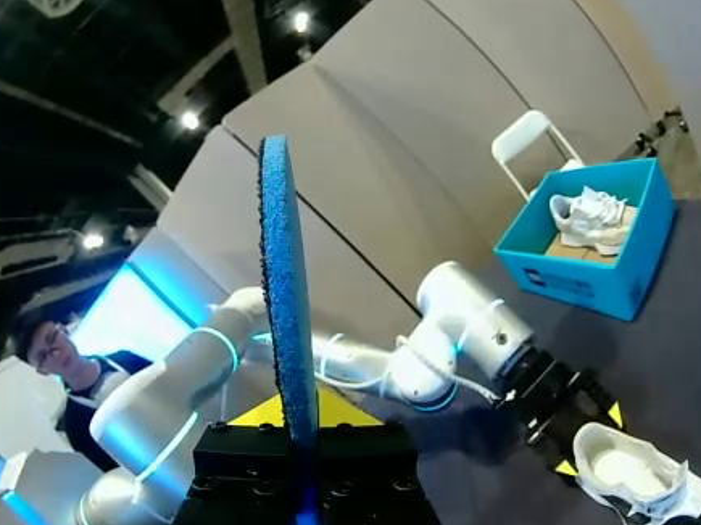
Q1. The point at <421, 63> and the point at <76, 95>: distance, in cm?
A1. It comes to 433.2 cm.

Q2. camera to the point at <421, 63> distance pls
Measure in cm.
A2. Maybe 174.9 cm.

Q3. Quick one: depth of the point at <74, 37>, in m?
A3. 2.304 m, roughly.

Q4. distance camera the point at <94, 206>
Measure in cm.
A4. It's roughly 483.7 cm from the lens.

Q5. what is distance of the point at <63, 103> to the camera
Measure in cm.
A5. Approximately 291.1 cm.

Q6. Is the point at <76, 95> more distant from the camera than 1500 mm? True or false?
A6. True.

